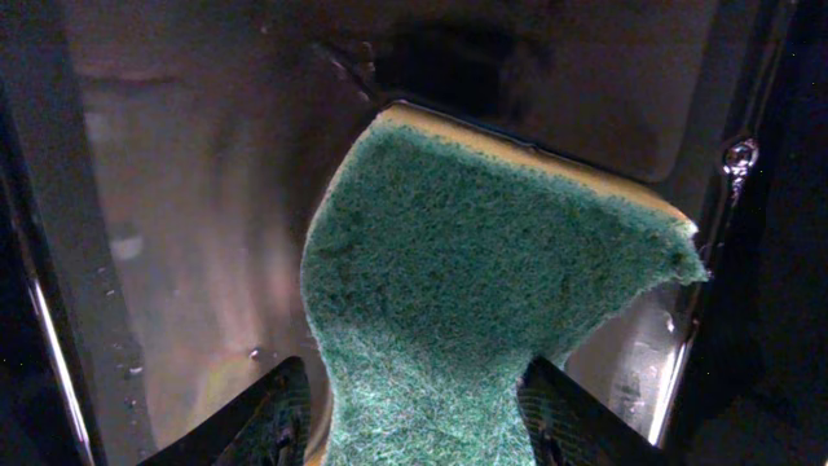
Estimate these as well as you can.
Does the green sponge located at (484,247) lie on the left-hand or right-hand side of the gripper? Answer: right
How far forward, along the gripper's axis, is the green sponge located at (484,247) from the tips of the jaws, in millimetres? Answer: approx. 7 mm
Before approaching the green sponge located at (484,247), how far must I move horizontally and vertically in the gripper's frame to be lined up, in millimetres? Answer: 15 mm right and 31 mm up
